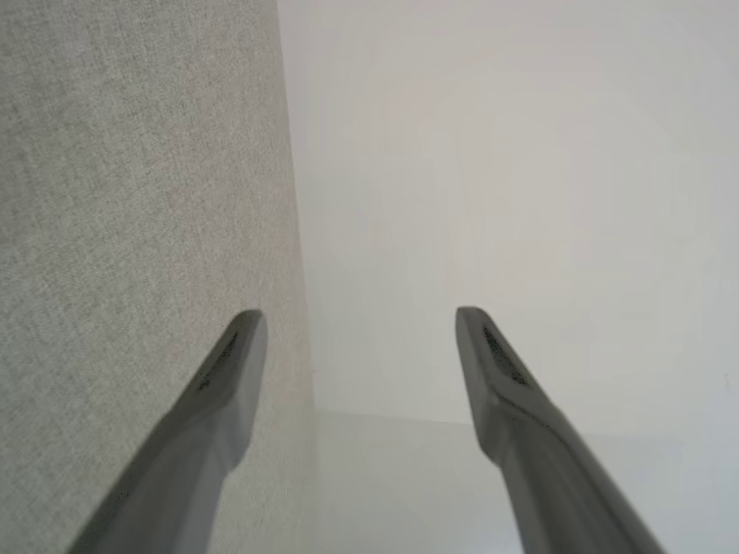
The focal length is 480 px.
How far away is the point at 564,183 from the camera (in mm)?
557

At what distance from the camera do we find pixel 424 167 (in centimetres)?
57.4

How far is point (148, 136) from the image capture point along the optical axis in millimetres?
179

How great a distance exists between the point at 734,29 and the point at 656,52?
6.8 cm

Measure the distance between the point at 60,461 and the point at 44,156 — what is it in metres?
0.098

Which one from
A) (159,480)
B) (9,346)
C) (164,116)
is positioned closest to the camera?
(159,480)

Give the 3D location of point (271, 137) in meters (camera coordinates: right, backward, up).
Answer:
(-0.070, -0.339, 0.100)

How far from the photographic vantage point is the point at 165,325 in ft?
0.665

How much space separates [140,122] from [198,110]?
0.046 m

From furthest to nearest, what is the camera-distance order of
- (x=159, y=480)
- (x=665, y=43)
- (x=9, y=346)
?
(x=665, y=43) > (x=9, y=346) > (x=159, y=480)

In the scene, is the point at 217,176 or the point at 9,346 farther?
the point at 217,176

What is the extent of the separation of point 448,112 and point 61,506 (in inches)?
19.34

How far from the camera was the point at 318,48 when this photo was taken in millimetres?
510

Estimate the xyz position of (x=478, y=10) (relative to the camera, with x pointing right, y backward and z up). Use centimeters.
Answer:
(10.9, -46.3, 26.7)

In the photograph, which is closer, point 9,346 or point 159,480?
point 159,480

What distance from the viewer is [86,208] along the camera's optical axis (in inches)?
6.01

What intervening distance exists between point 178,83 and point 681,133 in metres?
0.515

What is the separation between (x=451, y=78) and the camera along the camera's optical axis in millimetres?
509

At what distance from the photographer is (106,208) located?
16.0 centimetres

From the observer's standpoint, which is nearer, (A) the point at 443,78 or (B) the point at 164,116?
(B) the point at 164,116

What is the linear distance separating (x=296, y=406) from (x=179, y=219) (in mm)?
291

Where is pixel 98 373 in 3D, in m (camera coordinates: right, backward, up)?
(-0.094, -0.168, -0.033)

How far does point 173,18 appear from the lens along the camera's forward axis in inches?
7.46
